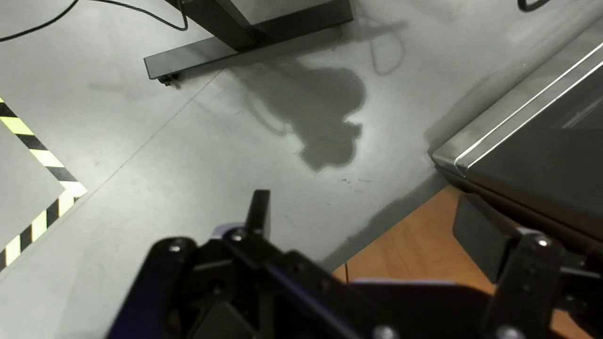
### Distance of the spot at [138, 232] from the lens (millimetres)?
1166 millimetres.

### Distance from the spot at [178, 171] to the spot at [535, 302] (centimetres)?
114.5 centimetres.

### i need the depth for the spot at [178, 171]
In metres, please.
1.131 metres.

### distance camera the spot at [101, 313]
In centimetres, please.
119.6 centimetres.

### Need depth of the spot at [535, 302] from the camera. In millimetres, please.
82 millimetres.

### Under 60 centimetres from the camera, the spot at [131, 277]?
Nope.

